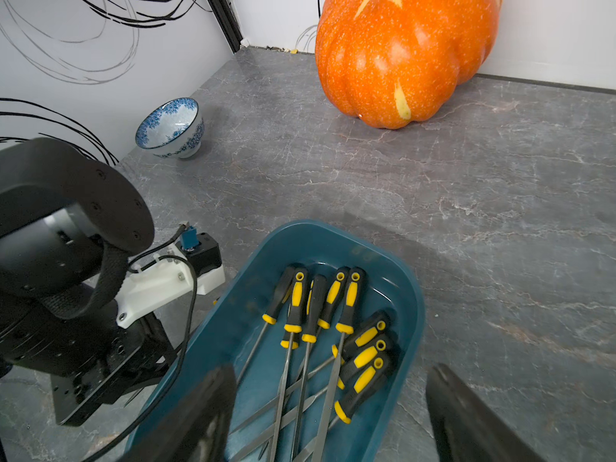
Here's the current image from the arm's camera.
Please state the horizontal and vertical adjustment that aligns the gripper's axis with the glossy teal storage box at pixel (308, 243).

Left 0.026m / down 0.051m.

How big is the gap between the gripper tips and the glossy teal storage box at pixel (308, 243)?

About 0.194m.

